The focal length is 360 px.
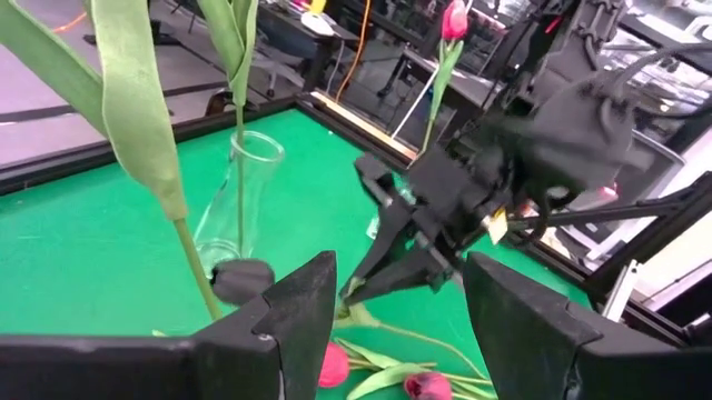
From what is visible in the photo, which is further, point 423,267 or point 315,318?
point 423,267

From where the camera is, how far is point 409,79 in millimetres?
1315

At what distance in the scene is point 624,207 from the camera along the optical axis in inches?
25.20

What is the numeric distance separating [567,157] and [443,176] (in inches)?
3.05

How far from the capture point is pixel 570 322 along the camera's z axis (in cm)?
6.4

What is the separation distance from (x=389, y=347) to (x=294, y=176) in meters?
0.298

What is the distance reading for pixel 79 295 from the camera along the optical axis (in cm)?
28.2

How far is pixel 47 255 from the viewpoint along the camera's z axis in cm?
29.5

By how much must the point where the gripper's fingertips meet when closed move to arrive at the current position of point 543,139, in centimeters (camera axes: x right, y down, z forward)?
(10.7, -6.0, 11.8)

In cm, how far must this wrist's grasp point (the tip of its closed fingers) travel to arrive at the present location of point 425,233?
17.4

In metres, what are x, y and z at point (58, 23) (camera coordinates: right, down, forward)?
(-1.899, -1.136, 2.253)

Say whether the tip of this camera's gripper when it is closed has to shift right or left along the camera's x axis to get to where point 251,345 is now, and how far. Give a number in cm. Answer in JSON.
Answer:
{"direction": "left", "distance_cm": 2.6}

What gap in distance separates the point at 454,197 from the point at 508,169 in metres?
0.050

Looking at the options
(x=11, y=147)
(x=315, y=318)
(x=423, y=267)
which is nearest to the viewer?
(x=315, y=318)

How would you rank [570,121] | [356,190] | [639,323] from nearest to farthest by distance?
[570,121], [356,190], [639,323]

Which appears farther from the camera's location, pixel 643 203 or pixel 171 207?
pixel 643 203

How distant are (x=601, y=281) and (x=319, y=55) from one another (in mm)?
1929

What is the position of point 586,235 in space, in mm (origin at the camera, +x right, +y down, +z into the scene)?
(1292, 178, 2032)

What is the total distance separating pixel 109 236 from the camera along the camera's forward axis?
335mm

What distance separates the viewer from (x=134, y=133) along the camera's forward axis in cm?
11.1

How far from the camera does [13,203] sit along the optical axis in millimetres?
316

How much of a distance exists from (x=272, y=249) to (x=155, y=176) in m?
0.307

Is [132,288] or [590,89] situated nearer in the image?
[590,89]

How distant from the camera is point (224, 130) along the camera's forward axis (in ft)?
1.881

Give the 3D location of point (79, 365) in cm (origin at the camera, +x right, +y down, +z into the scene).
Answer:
(-2.7, 1.6, 3.5)

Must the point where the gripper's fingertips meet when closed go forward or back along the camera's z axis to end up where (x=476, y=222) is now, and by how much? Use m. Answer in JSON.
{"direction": "forward", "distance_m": 0.148}

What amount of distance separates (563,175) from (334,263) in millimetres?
192
